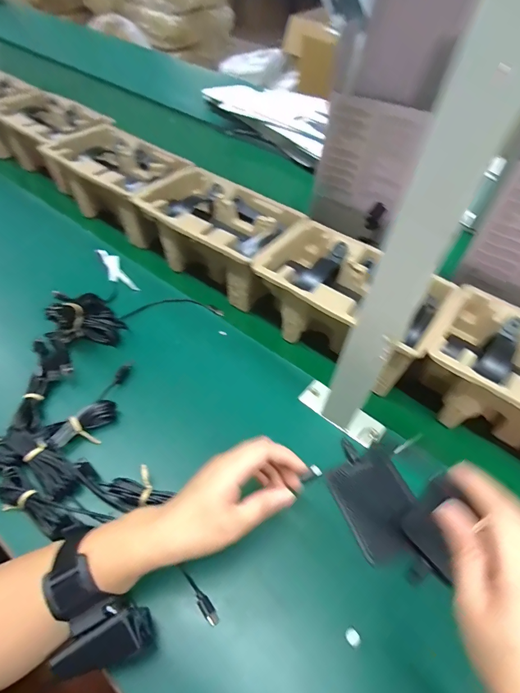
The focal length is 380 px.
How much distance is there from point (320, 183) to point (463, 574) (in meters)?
0.562

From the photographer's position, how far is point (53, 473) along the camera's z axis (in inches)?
14.95

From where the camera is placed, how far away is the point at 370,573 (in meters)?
0.399

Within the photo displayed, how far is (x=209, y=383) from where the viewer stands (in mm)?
512

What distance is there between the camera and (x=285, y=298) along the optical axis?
47.8 cm

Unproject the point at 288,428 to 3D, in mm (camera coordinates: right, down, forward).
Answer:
(41, 118, 541)

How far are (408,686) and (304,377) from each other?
337mm

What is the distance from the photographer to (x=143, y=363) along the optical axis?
1.612 ft

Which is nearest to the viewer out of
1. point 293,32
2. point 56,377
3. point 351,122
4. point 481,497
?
point 481,497

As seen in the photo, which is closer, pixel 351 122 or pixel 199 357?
pixel 199 357

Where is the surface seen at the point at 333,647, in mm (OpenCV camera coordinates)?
(73, 301, 377)

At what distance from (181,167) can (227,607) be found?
618 mm

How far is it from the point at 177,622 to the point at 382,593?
0.210 m

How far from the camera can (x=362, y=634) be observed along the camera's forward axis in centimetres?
37.7

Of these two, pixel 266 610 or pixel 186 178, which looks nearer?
pixel 266 610

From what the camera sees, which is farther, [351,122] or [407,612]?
[351,122]

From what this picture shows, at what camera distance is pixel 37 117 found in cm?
76.6

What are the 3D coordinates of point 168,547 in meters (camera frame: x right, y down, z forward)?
(-0.069, 0.152, 0.285)

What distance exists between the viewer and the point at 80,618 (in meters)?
0.285

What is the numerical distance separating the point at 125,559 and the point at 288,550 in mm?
197

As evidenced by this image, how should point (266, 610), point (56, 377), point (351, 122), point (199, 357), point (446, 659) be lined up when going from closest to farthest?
point (446, 659)
point (266, 610)
point (56, 377)
point (199, 357)
point (351, 122)

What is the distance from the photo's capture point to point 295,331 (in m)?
0.507

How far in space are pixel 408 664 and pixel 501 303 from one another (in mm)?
398
